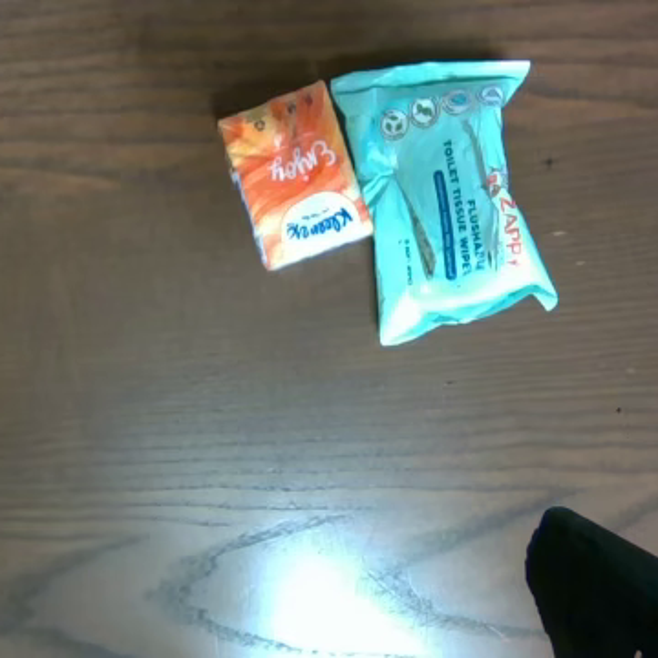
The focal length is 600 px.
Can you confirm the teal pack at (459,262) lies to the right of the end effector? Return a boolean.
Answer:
true
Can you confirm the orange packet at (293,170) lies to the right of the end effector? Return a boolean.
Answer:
true
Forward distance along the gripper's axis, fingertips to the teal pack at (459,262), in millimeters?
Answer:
174 mm
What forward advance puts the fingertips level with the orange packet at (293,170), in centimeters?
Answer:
20.5 cm
